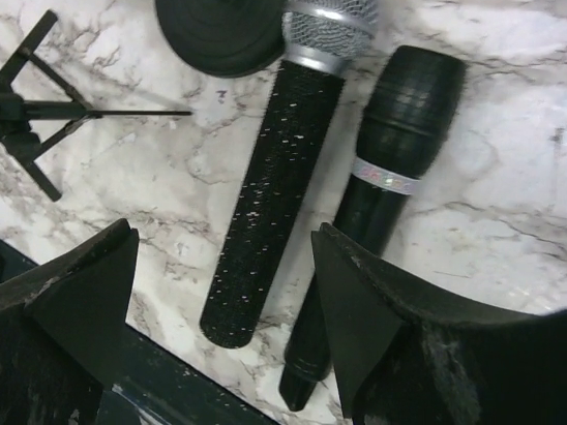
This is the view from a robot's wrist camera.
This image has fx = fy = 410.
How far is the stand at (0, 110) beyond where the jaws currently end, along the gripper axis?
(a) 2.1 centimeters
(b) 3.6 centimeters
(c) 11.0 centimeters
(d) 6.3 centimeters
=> c
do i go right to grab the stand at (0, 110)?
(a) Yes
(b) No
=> b
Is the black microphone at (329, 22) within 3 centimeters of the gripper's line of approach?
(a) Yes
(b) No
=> b
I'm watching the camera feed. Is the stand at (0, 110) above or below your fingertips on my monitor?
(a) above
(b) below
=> a
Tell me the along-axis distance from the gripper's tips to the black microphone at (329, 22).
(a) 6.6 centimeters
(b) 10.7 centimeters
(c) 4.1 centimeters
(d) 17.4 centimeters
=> b
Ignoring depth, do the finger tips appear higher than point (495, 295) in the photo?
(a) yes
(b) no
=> a
